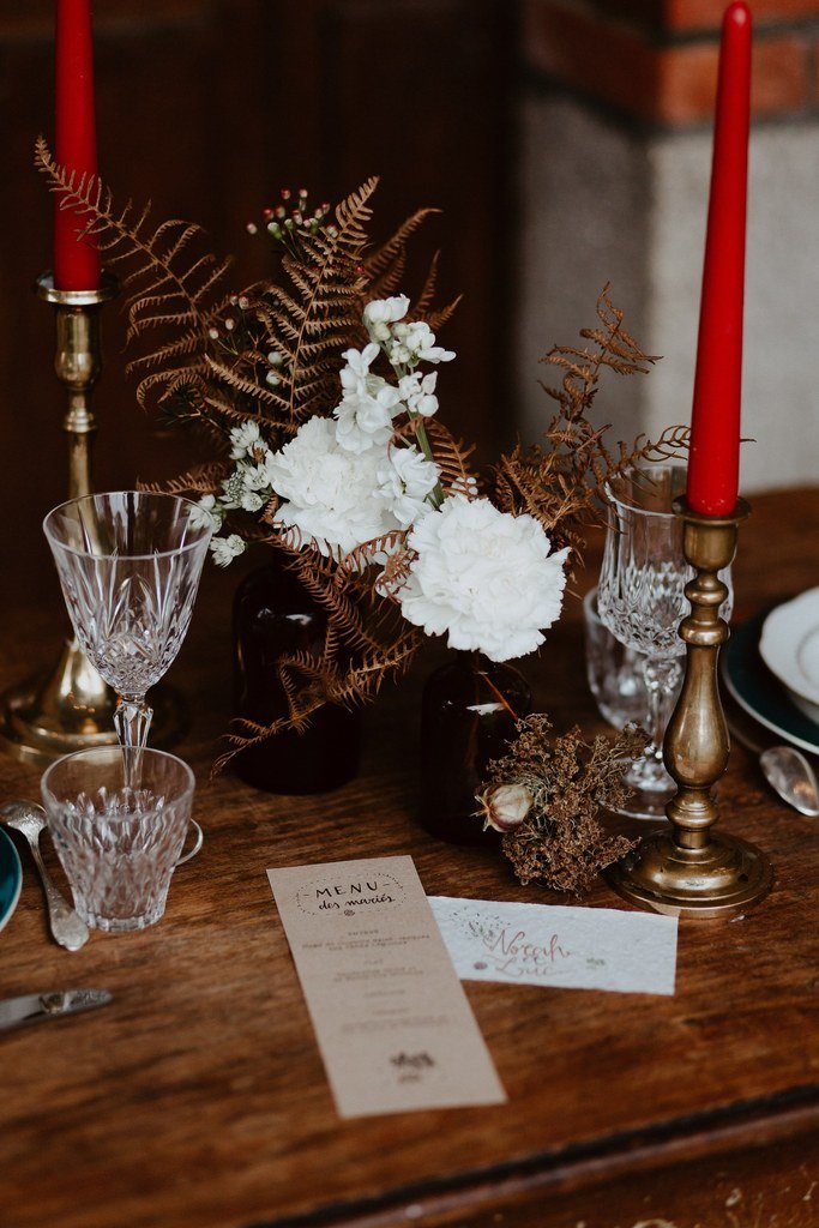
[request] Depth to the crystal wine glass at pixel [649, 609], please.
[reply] 117.7 centimetres
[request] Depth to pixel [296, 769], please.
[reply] 121.5 centimetres
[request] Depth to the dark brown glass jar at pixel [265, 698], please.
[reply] 120.0 centimetres
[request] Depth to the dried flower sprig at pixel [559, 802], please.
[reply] 111.6 centimetres
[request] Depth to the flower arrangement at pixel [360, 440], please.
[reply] 110.9 centimetres
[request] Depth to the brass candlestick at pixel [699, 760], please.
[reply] 109.5 centimetres
